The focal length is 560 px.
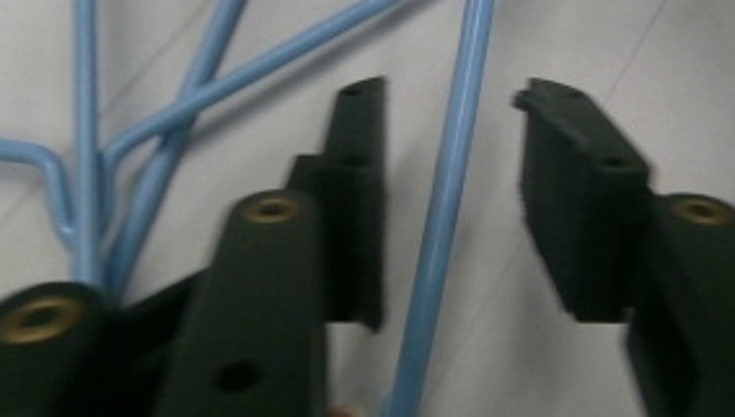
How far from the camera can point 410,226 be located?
0.12 meters

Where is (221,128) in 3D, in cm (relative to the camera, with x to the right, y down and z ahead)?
(-3.2, -1.8, 12.8)

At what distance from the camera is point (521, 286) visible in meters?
0.12

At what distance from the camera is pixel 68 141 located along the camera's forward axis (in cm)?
12.8

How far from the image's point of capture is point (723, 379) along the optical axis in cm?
4.9

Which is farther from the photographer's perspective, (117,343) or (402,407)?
(402,407)

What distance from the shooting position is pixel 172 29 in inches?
5.28

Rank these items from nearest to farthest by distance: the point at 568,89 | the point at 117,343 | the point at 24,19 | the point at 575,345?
the point at 117,343 → the point at 568,89 → the point at 575,345 → the point at 24,19

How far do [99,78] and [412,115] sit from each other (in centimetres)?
7.1

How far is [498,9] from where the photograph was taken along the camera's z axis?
0.14 meters

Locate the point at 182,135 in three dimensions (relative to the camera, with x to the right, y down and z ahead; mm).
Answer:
(-40, -16, 126)

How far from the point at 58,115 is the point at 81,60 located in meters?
0.01

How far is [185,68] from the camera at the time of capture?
0.13 metres

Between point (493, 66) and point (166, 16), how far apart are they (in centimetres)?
7.8

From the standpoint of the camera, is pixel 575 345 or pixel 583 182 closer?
pixel 583 182

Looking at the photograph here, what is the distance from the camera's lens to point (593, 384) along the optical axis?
113 mm

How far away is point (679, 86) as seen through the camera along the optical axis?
0.422 feet

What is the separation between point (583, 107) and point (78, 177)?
3.97 inches

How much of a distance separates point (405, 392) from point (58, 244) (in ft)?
0.25

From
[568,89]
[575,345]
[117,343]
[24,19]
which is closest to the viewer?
[117,343]

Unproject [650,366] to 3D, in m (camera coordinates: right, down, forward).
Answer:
(0.034, 0.019, 0.064)

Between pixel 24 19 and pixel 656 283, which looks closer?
pixel 656 283
